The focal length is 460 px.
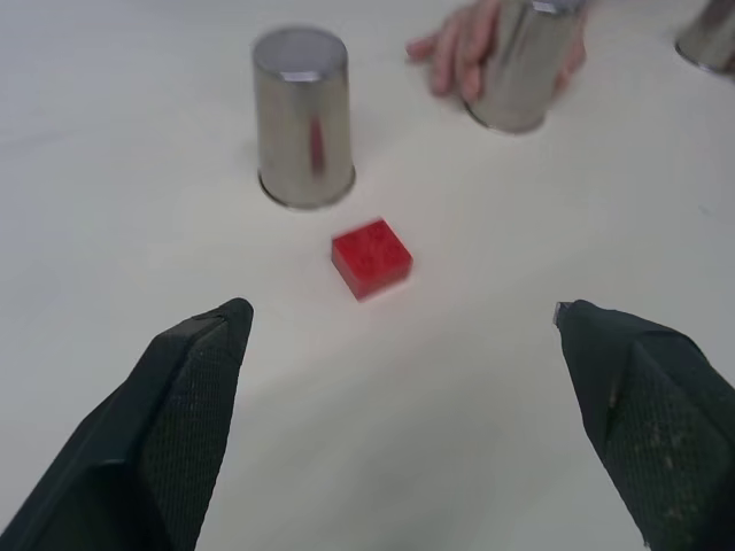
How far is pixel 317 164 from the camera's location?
0.244 meters

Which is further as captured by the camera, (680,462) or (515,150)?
(515,150)

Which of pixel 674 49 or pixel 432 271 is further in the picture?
pixel 674 49

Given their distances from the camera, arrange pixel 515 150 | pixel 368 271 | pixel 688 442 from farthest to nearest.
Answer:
pixel 515 150 > pixel 368 271 > pixel 688 442

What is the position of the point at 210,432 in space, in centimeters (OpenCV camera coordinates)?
(-2.7, 2.7, 7.7)

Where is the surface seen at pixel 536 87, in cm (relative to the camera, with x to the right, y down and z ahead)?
(11.3, -12.6, 29.9)

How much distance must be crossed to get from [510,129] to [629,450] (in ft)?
0.923

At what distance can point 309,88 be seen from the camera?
8.37 inches

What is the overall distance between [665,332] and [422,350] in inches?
5.96

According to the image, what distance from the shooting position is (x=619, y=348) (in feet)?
0.245

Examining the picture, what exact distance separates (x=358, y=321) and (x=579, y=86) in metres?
0.266

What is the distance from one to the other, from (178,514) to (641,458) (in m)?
0.071

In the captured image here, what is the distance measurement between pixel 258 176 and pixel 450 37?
170mm

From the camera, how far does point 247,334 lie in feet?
0.327

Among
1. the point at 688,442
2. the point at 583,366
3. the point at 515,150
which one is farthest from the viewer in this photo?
the point at 515,150

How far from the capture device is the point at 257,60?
0.214m

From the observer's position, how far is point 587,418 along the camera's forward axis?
0.086m

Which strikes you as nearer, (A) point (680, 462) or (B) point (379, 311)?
(A) point (680, 462)

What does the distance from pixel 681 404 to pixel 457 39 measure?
0.315 meters

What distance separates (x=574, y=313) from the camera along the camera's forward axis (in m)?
0.092

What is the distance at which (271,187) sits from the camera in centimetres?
26.1

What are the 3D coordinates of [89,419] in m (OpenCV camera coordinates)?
(-0.039, 0.020, 0.062)

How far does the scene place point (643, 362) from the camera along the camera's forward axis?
69mm
